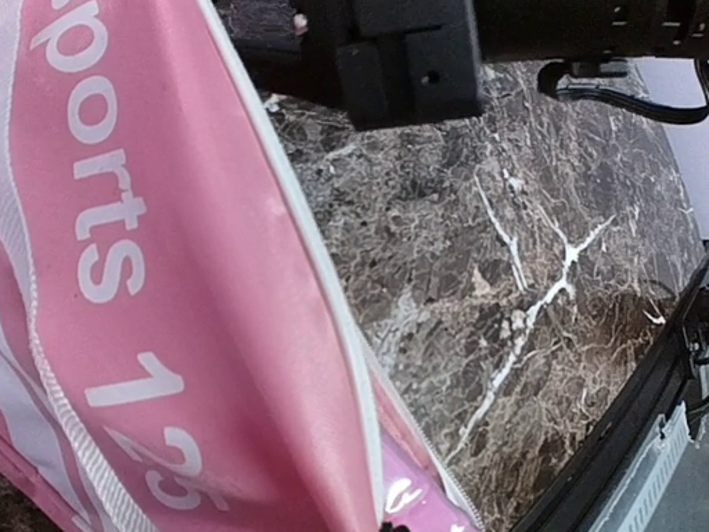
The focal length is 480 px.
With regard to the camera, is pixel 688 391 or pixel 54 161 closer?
pixel 54 161

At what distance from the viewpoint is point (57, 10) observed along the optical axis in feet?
0.270

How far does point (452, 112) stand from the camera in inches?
3.37

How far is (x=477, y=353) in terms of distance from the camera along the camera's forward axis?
22.3 centimetres

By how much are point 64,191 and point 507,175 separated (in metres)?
0.244

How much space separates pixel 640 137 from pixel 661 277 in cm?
17.0

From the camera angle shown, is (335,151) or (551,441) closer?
(335,151)

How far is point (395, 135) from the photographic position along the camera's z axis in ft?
0.737

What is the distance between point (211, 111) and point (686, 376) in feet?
1.674

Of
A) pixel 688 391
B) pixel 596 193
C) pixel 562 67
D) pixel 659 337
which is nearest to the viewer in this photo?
pixel 562 67

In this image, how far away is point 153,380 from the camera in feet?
0.275

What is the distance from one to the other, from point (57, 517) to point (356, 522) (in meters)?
0.092

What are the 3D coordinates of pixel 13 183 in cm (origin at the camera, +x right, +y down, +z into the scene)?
(-7.8, -2.0, 8.8)

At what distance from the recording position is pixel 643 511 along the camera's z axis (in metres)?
0.296

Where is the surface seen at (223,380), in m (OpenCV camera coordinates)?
(-0.024, 0.020, 0.082)

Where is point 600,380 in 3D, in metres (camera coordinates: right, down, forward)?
(0.168, 0.077, 0.289)

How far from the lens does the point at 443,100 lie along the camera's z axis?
0.084 m

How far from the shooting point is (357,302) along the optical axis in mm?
190

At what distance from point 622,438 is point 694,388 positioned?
8.30 inches

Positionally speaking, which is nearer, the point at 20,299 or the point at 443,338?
the point at 20,299

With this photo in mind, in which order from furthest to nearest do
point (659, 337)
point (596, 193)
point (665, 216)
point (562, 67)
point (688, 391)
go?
point (665, 216)
point (688, 391)
point (659, 337)
point (596, 193)
point (562, 67)

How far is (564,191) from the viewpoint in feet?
1.020

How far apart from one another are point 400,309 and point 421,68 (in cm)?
13.3
